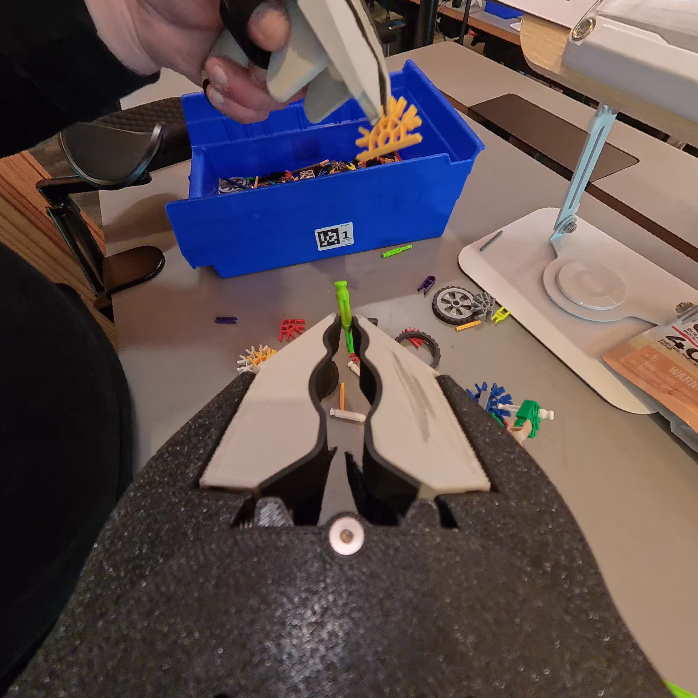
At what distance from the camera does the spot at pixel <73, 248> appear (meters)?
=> roughly 0.36 meters
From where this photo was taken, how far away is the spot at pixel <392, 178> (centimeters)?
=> roughly 27 centimeters
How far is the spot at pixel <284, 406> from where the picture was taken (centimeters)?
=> roughly 8 centimeters
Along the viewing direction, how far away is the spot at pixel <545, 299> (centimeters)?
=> roughly 30 centimeters
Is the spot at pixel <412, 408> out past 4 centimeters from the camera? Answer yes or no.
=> yes
